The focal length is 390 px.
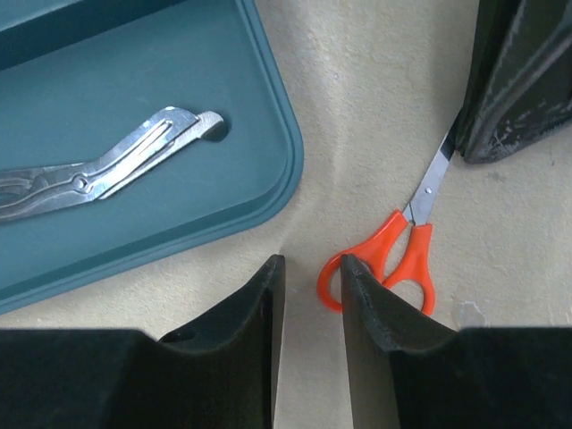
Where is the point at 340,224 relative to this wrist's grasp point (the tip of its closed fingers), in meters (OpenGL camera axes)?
(0.011, 0.014, -0.001)

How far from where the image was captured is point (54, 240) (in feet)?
0.509

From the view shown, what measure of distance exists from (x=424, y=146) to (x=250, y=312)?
9.3cm

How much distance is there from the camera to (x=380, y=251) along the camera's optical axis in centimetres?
14.9

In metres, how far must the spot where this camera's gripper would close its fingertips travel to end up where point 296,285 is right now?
0.014

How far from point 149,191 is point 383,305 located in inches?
3.90

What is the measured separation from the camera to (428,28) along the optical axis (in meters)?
0.134

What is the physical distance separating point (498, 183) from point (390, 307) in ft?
0.280

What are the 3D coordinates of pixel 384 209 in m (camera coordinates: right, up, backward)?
(0.038, 0.002, -0.148)

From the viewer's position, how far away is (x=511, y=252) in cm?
14.8

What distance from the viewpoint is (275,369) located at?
11.1cm

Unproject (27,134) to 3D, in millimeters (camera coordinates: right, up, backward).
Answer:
(-93, 29, -148)

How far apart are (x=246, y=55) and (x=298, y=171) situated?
1.98 inches

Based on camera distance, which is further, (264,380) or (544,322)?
(544,322)

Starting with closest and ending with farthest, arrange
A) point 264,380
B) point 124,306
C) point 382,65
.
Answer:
point 264,380, point 382,65, point 124,306

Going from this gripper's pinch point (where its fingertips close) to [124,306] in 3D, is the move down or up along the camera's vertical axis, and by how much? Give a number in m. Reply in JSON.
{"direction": "down", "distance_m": 0.019}

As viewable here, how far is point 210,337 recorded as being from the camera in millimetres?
73

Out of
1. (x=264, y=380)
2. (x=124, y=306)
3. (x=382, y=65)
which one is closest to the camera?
(x=264, y=380)

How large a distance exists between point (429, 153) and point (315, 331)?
0.084 m

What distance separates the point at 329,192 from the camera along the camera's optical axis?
14.7 cm

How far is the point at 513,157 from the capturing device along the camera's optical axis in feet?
0.464

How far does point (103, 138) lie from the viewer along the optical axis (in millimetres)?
146

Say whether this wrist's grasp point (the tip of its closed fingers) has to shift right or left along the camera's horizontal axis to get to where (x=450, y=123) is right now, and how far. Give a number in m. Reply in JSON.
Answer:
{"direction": "right", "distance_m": 0.051}

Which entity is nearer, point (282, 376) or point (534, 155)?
point (534, 155)

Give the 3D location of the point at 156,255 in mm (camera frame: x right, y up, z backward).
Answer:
(-41, -13, -126)

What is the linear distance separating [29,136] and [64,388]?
14.3 centimetres

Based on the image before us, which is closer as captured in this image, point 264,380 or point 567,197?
point 264,380
